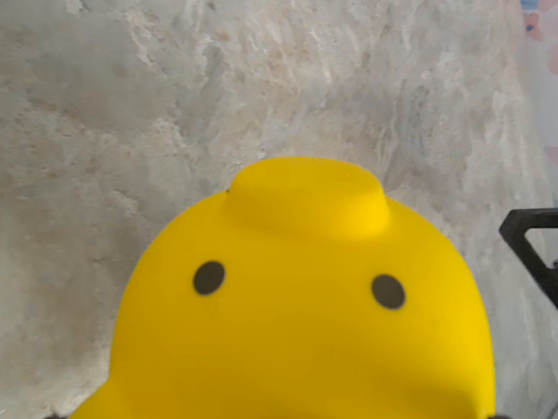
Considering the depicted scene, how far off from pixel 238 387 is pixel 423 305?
0.126 ft

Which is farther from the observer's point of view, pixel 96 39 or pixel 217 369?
pixel 96 39

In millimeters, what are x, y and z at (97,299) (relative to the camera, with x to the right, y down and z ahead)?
(-78, 35, 212)

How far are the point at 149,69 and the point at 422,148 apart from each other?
0.252 metres

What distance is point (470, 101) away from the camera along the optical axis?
473mm

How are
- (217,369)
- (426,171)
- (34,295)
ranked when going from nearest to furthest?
(217,369)
(34,295)
(426,171)

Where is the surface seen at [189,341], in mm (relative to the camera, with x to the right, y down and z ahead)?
(-16, 22, 88)

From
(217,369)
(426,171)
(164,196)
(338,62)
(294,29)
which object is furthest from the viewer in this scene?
(426,171)

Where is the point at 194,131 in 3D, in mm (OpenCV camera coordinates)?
(-44, -39, 249)

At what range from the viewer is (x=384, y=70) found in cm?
37.1

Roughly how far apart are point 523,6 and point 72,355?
0.681 m

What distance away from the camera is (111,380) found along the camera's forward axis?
0.092 meters

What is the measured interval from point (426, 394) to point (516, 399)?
1.581 ft

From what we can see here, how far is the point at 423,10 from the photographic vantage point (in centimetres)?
42.0

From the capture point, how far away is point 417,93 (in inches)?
15.89

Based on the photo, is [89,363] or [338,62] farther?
[338,62]

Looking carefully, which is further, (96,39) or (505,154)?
(505,154)

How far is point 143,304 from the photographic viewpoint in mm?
95

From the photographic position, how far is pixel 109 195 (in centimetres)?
21.7

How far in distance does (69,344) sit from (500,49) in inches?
20.69

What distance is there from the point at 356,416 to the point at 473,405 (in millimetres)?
26

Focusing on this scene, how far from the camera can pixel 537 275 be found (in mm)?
282

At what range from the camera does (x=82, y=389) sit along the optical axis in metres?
0.207
